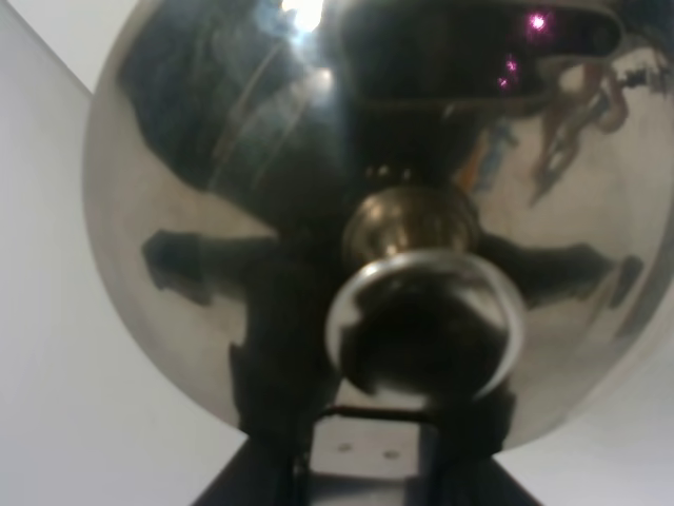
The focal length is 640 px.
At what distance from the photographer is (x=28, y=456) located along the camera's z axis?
29.4cm

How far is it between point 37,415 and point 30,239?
98 millimetres

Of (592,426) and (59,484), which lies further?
(59,484)

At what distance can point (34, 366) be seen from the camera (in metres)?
0.315

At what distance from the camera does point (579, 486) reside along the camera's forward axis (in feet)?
0.871

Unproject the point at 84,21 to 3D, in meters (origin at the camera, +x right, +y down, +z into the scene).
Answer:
(-0.130, -0.119, 0.325)

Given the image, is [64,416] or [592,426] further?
[64,416]

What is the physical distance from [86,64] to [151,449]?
0.665 ft

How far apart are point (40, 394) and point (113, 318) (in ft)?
0.173

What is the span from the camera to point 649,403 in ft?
0.730

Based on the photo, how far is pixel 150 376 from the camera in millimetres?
336

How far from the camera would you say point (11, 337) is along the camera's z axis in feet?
1.039

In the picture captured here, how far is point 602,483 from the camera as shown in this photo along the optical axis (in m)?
0.256

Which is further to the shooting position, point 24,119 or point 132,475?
point 24,119

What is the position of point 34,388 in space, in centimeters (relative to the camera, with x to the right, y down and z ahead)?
(-14.8, 6.2, 30.9)

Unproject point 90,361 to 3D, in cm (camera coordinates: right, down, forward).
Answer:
(-12.8, 5.2, 32.7)

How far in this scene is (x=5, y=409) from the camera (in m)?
0.300

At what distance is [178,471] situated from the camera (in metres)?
0.318

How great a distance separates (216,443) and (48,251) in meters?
0.137

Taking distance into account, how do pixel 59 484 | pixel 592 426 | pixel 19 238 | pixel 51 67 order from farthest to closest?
pixel 51 67 → pixel 19 238 → pixel 59 484 → pixel 592 426

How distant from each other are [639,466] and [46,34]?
1.168 feet

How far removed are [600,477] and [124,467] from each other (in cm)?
21.4

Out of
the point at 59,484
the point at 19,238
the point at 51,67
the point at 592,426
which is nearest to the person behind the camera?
the point at 592,426
